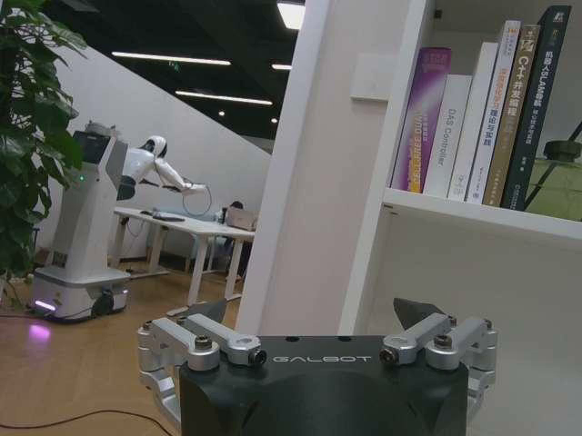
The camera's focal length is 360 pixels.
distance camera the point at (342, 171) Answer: 70.0 cm
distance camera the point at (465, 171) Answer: 45.2 cm
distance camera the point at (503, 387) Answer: 59.1 cm
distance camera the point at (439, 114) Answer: 47.1 cm
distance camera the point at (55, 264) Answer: 234.1 cm
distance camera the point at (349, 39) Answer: 70.7 cm
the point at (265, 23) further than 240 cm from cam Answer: yes
